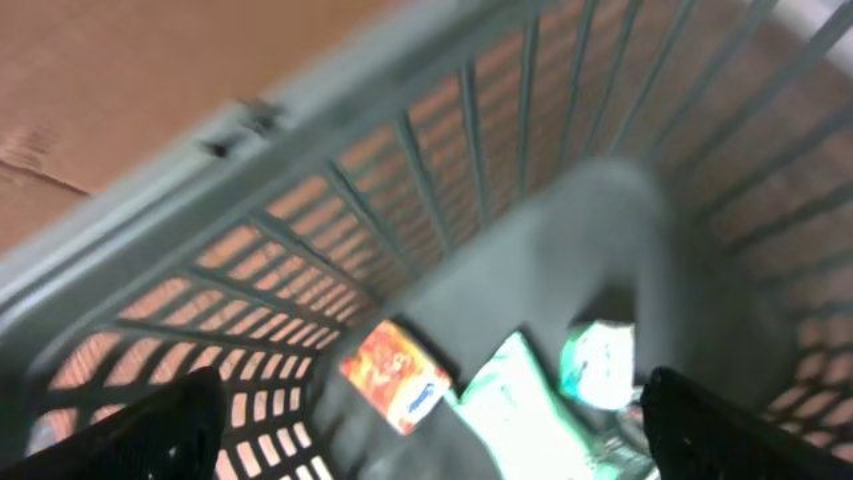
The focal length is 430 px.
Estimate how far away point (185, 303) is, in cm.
19.1
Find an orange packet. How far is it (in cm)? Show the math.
Pixel: (397, 379)
Opposite edges: (362, 342), (429, 409)
Apparent span = √((429 - 362)² + (409 - 342)²) = 95 px
Physical span ≈ 7.1 cm
Depth = focal length · physical span / apparent span = 430 · 7.1 / 95 = 32.1 cm
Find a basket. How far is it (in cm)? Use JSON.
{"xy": [617, 131], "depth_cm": 34.3}
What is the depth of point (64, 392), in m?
0.169
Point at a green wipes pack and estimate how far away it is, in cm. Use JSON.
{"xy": [540, 446], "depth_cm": 30.1}
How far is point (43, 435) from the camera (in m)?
0.166
